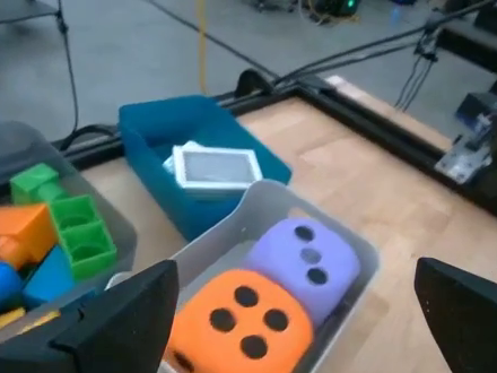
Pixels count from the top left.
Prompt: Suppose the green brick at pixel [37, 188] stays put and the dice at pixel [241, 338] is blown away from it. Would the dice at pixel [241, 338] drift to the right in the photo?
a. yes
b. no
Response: a

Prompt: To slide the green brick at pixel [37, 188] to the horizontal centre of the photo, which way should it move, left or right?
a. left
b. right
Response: b

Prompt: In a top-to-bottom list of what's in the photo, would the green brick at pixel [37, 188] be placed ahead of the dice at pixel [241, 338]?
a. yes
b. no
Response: a

